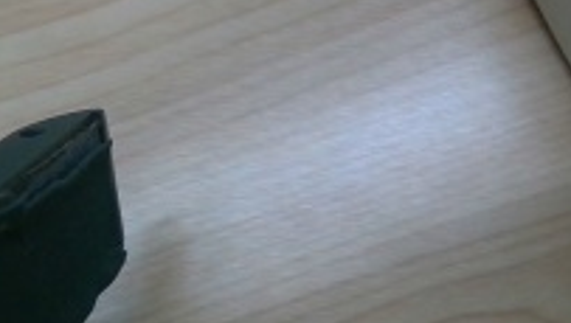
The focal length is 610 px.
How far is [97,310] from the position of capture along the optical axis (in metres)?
0.11

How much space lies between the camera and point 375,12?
0.13 meters

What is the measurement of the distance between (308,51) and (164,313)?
58mm

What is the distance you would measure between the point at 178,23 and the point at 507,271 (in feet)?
0.27

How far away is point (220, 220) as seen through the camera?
0.12 meters

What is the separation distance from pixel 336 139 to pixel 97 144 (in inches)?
1.98

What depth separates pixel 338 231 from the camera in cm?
11.5

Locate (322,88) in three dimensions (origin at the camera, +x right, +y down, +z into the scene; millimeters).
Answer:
(8, -15, 125)

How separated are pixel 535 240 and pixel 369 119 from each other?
1.58 inches

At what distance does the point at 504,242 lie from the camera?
4.43 inches

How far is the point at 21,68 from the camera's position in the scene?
0.13 m

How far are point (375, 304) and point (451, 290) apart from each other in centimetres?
1.4

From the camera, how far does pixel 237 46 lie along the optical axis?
0.13 m

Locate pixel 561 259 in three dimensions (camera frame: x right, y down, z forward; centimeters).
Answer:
(5.2, 1.9, 11.1)

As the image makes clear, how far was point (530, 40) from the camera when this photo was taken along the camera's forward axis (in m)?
0.13

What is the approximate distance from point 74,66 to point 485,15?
87 millimetres

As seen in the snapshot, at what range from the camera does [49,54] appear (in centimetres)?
13.1

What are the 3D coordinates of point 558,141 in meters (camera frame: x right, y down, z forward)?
(0.056, -0.004, 0.119)
